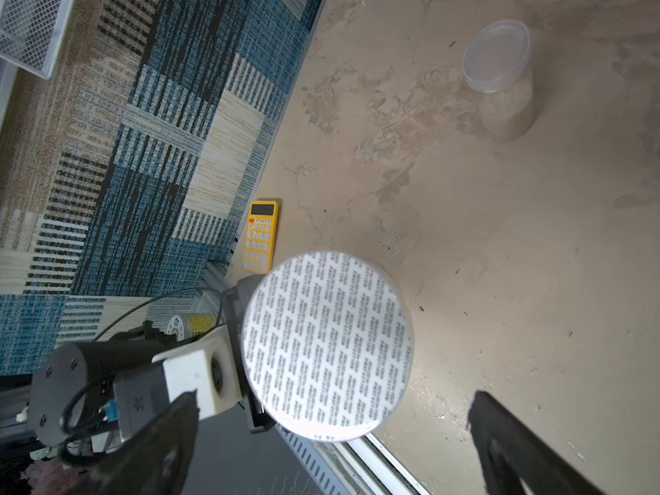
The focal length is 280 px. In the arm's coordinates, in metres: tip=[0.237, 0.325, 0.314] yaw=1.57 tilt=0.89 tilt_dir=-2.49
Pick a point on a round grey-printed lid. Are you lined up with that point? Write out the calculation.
Round grey-printed lid: pixel (326, 345)
Going straight down, the gripper lands at: (385, 390)
Error right in the picture ≈ -0.023 m
Error up in the picture ≈ 0.017 m
Picture right, in the arm's axes = (cos(yaw), sin(yaw)) = (cos(1.57), sin(1.57)) = (0.001, 1.000)
Picture up, in the arm's axes = (-sin(yaw), cos(yaw)) = (-1.000, 0.001)
Move = error right × picture right + error up × picture up = -0.023 × (0.001, 1.000) + 0.017 × (-1.000, 0.001) = (-0.017, -0.023) m
New position = tip + move = (0.237, 0.325) + (-0.017, -0.023) = (0.220, 0.302) m
Distance to move = √((-0.017)² + (-0.023)²) = 0.029 m
Lined up (within 0.02 m)? 0.029 ≥ 0.02, so no
